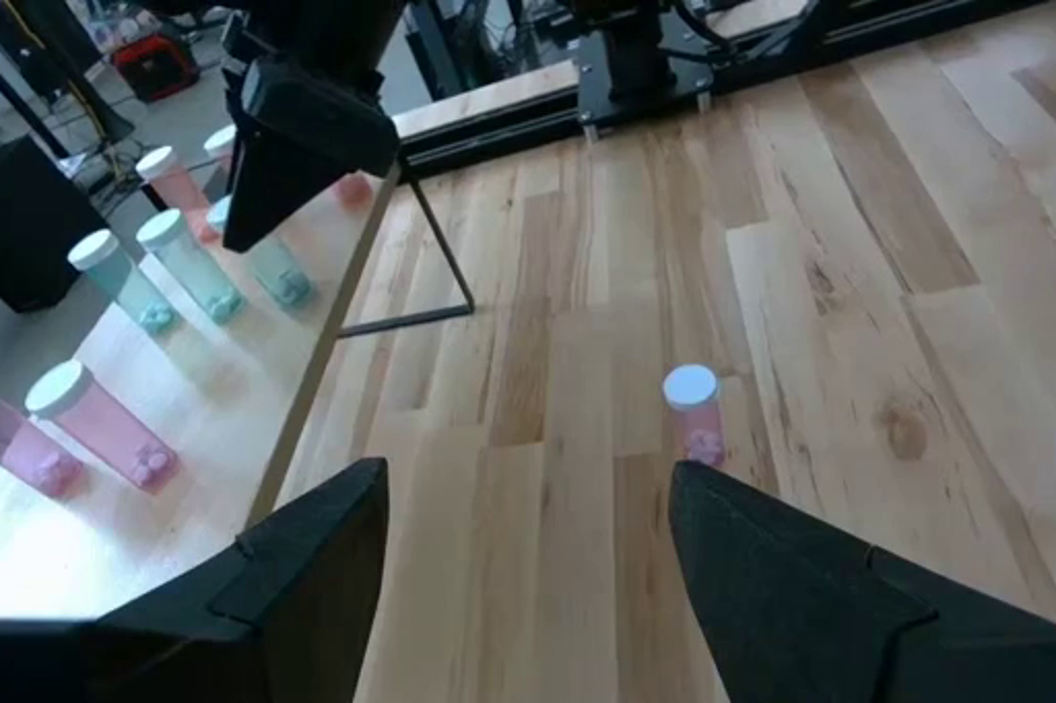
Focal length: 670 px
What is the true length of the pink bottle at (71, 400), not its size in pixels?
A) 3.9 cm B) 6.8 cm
B
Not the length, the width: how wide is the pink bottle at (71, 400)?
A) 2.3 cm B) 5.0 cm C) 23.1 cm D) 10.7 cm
A
